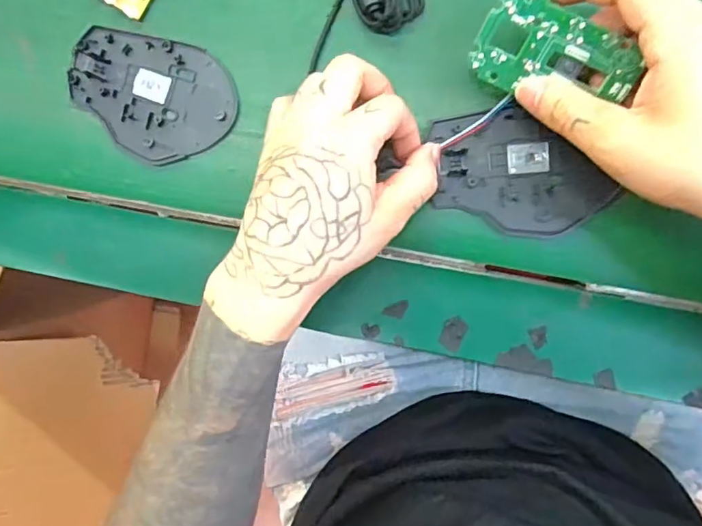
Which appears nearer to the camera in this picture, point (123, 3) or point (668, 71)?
point (668, 71)

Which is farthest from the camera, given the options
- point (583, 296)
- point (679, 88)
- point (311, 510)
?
point (311, 510)

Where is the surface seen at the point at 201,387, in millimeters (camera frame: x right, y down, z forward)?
(-76, 64, 273)

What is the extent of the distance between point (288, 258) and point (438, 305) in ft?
0.345

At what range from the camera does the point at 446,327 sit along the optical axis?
316mm

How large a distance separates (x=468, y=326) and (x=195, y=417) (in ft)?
0.518

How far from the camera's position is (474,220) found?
319 millimetres

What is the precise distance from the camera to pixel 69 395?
1.733 feet

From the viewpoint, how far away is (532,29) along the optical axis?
0.275m

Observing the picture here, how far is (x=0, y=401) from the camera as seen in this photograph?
48.0 centimetres

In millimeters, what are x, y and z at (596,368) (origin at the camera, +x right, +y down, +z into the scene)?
(133, 57, 307)

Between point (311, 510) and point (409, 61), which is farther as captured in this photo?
point (311, 510)

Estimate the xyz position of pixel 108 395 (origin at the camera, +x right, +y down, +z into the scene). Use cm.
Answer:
(-25.7, 14.0, 56.2)

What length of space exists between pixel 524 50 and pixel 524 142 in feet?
0.163

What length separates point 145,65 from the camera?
1.070 feet

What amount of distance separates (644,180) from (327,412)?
0.331 meters

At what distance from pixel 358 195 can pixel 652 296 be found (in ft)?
0.587

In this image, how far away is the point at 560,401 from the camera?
0.460m

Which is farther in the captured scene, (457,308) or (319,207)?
(457,308)

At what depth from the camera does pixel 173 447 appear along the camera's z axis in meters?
0.282

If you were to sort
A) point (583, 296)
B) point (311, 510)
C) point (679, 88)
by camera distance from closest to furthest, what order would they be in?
point (679, 88) < point (583, 296) < point (311, 510)

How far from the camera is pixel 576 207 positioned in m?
0.309

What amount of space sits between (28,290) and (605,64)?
1.933ft
